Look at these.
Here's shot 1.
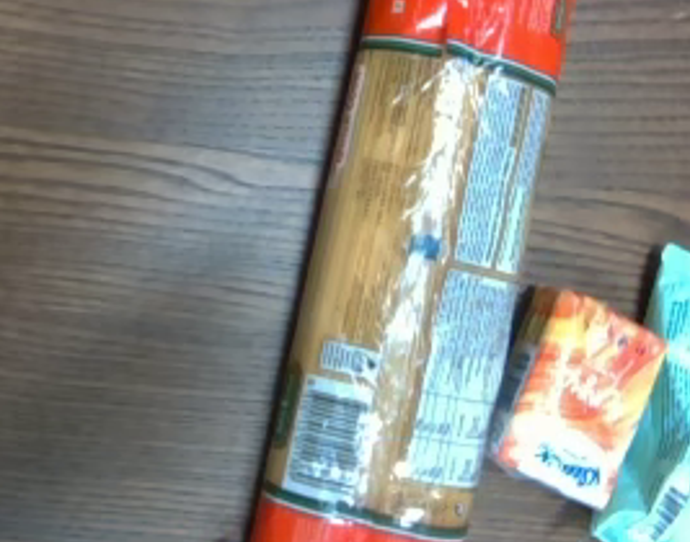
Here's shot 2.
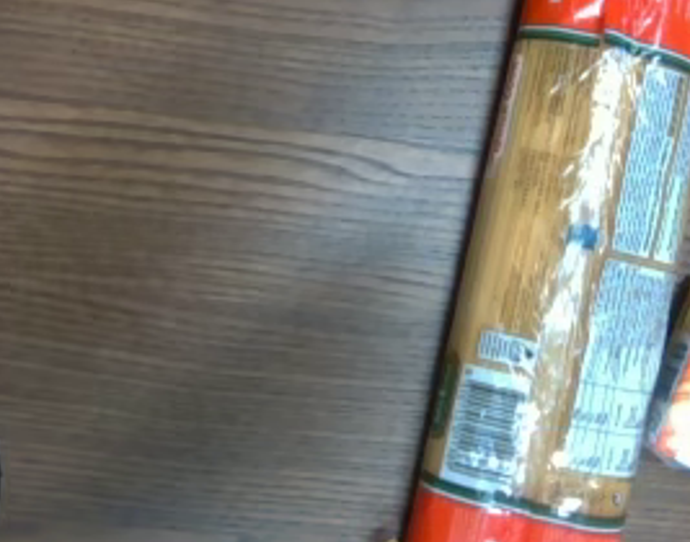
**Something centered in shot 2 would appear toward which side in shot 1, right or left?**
left

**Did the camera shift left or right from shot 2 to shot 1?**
right

